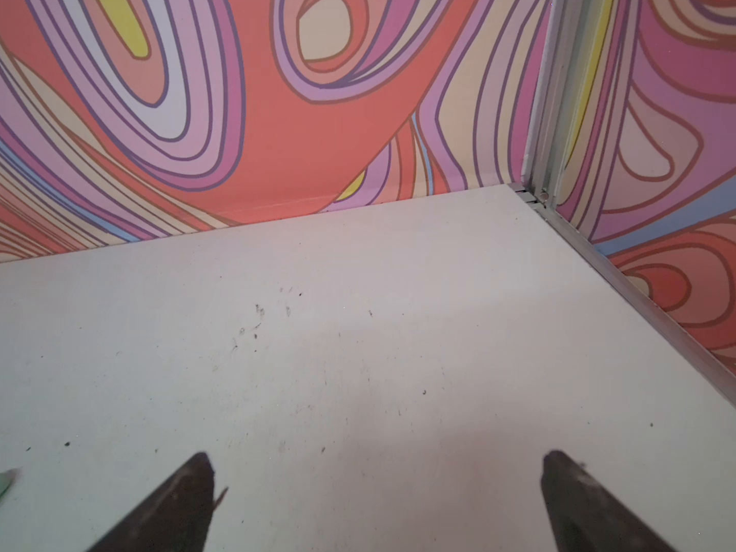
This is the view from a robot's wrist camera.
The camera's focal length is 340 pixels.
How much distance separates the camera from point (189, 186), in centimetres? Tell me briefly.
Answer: Maybe 44.8 cm.
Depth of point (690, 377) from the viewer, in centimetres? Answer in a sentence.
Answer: The depth is 22.2 cm.
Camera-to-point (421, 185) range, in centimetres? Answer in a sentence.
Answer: Point (421, 185) sits about 47.3 cm away.
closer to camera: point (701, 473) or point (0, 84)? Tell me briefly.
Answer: Point (701, 473).
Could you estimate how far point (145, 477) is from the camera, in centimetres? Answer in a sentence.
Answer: I'd say 21.6 cm.
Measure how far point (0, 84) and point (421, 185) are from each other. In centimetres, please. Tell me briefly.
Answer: About 47.8 cm.
